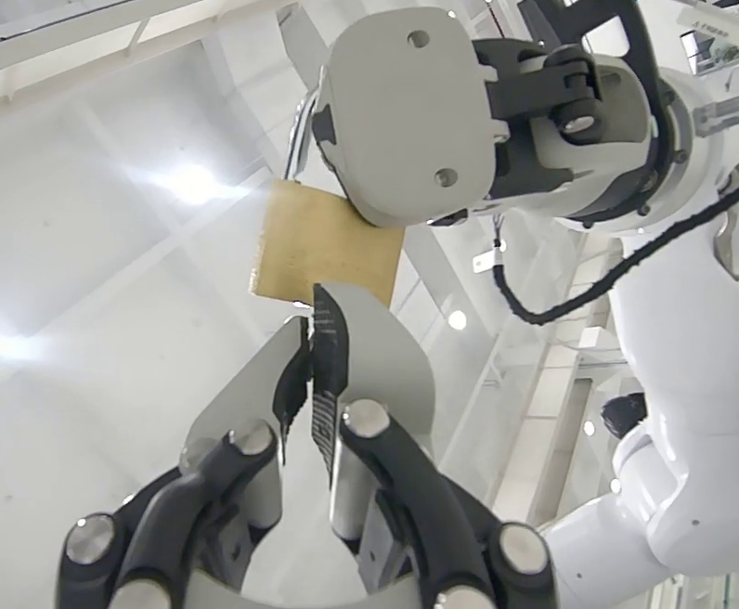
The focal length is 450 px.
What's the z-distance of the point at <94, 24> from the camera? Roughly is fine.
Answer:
277 centimeters
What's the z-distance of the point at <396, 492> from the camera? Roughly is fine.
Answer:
8 centimeters
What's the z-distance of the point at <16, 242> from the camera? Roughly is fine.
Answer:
244 centimeters
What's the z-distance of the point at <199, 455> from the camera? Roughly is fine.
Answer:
8 centimeters
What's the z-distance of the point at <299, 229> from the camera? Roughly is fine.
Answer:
13 centimeters
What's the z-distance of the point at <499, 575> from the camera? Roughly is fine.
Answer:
7 centimeters
